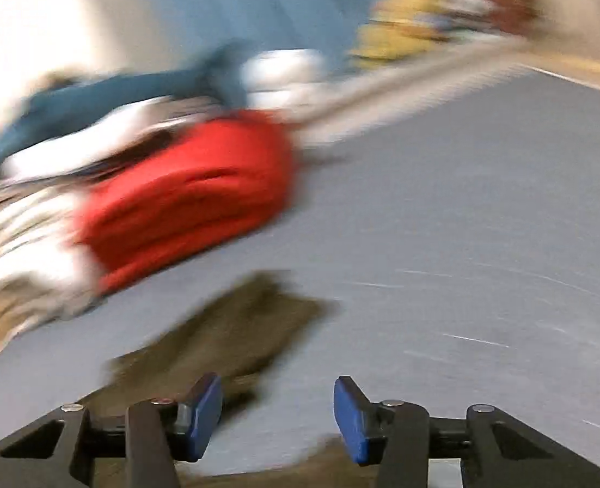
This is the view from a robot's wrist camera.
Checking: how far is the point at (x=199, y=297) from my camera right now? Answer: 74.8cm
which one is more distant the point at (x=266, y=202) or the point at (x=245, y=404) Answer: The point at (x=266, y=202)
Of the point at (x=85, y=250) and the point at (x=33, y=409), which one is farther from the camera? Answer: The point at (x=85, y=250)
In three-dimensional space, how far apart are the point at (x=245, y=404) and the point at (x=301, y=213)? Answer: 51.5cm
Is the point at (x=301, y=213) nearer to the point the photo was taken from than the point at (x=418, y=457)? Reply YES or NO. Answer: NO
